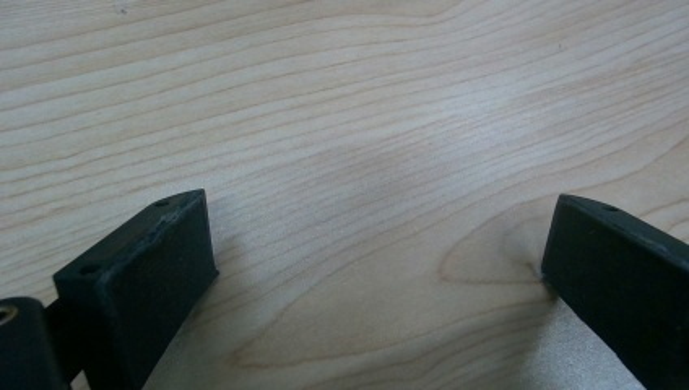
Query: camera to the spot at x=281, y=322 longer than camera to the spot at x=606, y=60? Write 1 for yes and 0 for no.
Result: 0
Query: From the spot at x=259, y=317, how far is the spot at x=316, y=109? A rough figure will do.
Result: The real-world distance between the spot at x=259, y=317 and the spot at x=316, y=109 is approximately 7 cm.
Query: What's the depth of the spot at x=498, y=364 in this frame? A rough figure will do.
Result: As far as I can tell, the spot at x=498, y=364 is 9 cm from the camera.
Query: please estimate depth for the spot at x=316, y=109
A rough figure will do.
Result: From the lens, the spot at x=316, y=109 is about 12 cm away.
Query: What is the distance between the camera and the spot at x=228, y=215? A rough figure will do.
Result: The depth of the spot at x=228, y=215 is 10 cm.
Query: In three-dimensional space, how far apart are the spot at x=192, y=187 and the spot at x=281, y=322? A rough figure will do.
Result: Straight-line distance, the spot at x=192, y=187 to the spot at x=281, y=322: 5 cm.
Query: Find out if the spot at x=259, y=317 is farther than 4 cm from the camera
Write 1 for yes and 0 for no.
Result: 1
